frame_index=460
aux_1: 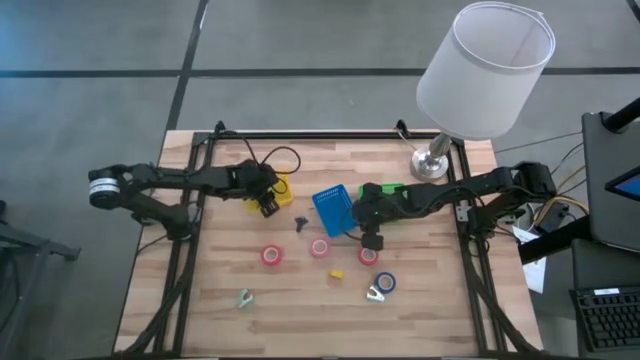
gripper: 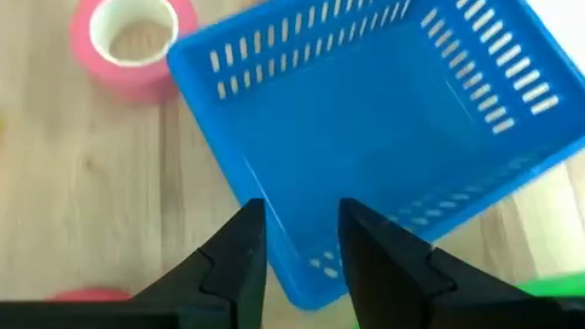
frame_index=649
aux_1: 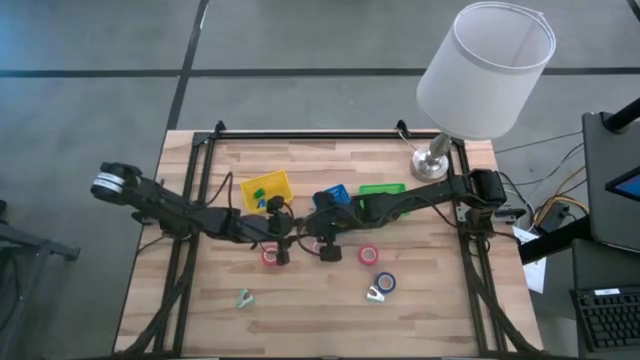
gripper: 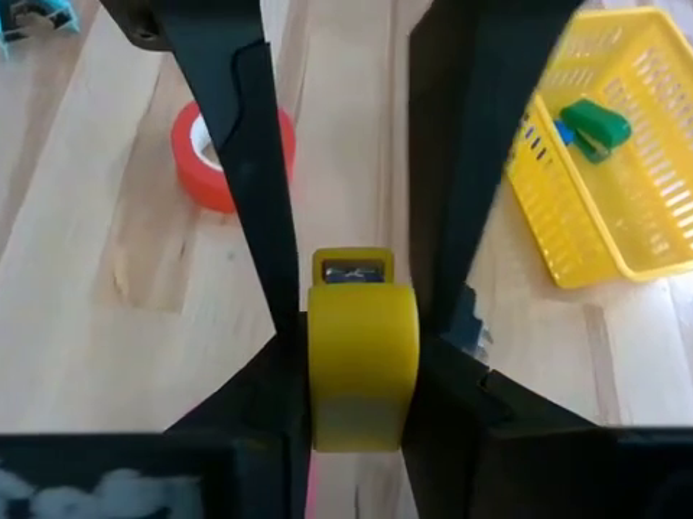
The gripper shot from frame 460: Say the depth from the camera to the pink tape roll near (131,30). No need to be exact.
0.21 metres
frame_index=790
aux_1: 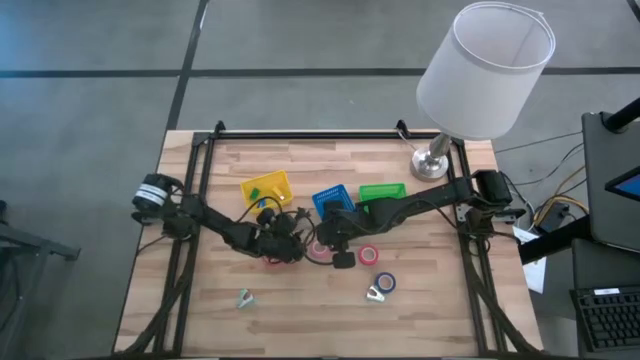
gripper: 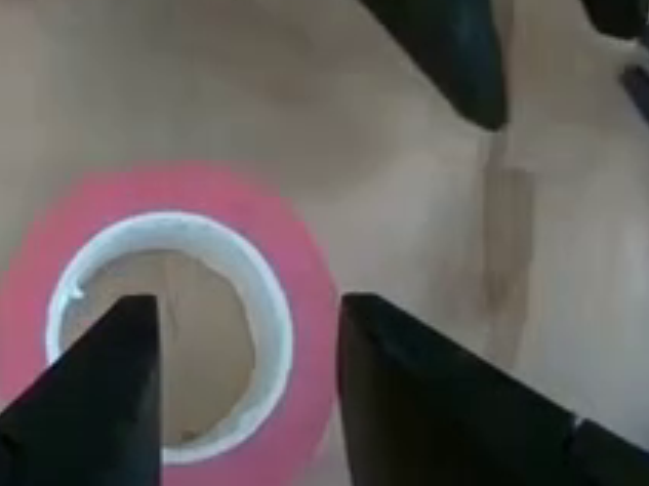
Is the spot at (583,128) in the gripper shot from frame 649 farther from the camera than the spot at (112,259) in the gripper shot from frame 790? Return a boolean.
True
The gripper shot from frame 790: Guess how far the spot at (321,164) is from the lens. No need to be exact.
0.21 metres
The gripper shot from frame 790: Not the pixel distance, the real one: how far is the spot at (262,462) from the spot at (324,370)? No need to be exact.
0.02 metres
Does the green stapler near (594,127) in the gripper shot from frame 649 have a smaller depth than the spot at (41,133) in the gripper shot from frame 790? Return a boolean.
False
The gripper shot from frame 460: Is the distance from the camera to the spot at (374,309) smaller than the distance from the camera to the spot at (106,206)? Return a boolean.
True
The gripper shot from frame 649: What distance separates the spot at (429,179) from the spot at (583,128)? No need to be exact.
0.25 metres
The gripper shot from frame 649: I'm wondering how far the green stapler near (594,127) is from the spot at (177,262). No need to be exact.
0.26 metres
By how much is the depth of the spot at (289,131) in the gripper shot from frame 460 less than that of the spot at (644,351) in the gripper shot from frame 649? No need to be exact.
0.05 metres
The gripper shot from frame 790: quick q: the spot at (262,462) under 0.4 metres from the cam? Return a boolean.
True
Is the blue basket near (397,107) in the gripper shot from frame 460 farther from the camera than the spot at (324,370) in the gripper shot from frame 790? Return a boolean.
True
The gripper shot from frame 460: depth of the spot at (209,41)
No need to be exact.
0.16 metres
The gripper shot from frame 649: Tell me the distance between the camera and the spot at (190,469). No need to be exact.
0.04 metres
